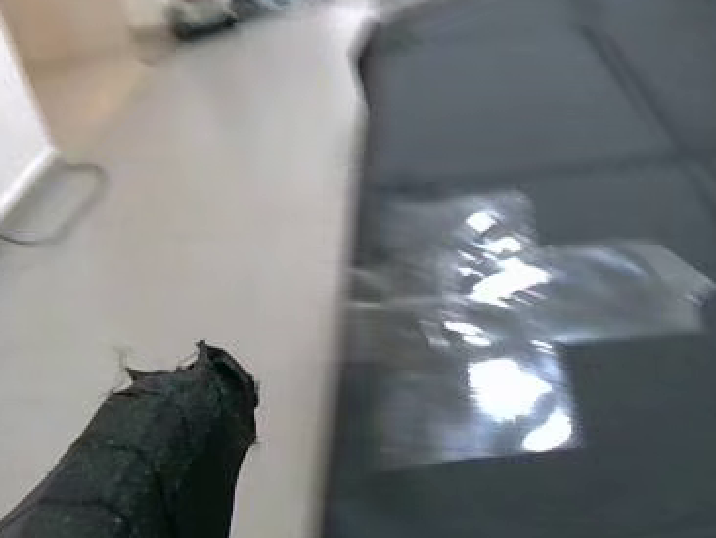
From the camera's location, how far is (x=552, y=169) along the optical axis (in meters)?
0.364

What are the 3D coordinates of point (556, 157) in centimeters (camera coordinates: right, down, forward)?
(9.4, -5.3, 37.3)

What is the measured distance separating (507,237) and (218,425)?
0.245 m

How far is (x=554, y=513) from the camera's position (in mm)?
208

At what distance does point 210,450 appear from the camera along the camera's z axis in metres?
0.090

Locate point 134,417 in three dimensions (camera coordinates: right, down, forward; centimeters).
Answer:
(-2.3, 1.5, 8.4)

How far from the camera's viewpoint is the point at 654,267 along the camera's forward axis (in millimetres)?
289

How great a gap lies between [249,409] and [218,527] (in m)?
0.017

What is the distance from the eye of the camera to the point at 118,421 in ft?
0.275

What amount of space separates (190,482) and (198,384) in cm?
1.3

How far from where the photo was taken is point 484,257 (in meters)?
0.314

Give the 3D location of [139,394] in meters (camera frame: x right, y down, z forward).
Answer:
(-0.024, 0.014, 0.090)

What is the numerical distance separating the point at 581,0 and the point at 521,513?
47.2 centimetres

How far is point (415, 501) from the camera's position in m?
0.219

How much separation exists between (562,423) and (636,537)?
45mm

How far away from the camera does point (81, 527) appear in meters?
0.068

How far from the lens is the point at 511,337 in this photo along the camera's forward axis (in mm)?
273

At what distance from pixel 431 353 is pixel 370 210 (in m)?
0.113
